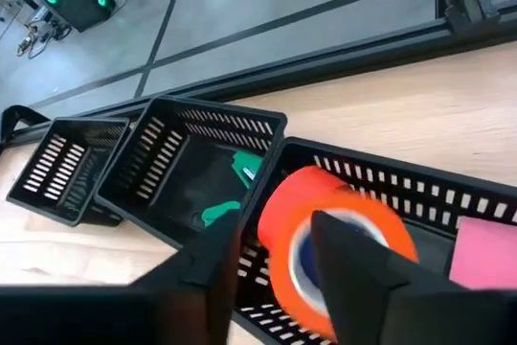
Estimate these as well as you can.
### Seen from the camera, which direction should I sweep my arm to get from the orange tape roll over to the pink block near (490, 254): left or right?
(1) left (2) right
2

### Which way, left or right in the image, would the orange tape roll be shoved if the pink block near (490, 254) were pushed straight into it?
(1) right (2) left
2

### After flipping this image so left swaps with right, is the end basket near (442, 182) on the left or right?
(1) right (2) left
2

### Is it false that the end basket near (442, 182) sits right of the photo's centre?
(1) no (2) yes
1

